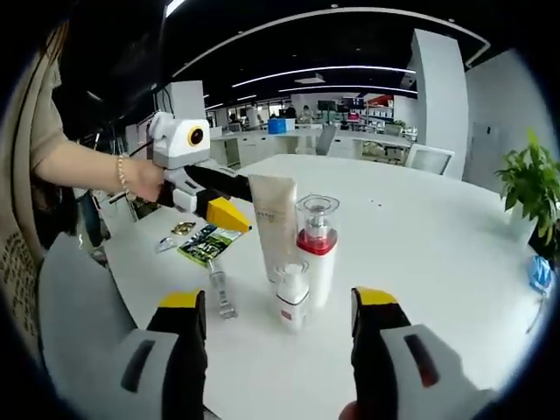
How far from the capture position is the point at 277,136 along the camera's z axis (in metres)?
2.633

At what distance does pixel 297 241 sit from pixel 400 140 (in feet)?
9.443

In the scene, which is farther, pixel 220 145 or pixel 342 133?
pixel 220 145

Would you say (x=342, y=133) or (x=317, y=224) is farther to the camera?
(x=342, y=133)

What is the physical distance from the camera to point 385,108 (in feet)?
14.689

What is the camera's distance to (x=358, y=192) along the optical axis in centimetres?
58.6

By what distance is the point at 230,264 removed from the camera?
336 millimetres

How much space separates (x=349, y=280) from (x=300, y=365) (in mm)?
162

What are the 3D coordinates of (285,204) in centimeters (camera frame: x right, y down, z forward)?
(0.8, -0.6, 19.2)

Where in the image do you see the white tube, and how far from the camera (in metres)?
(275, 224), 0.206 metres

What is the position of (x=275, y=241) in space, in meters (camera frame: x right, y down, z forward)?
(-0.003, 0.037, 0.215)

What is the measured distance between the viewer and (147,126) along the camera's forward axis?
59.7cm

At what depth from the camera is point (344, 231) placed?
398 millimetres

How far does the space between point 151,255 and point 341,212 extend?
0.507m

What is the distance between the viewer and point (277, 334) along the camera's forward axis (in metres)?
0.205

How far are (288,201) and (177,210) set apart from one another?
0.536 meters

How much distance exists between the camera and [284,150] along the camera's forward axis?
2.882m

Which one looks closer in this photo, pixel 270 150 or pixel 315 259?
pixel 315 259

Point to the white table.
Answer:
[437, 246]
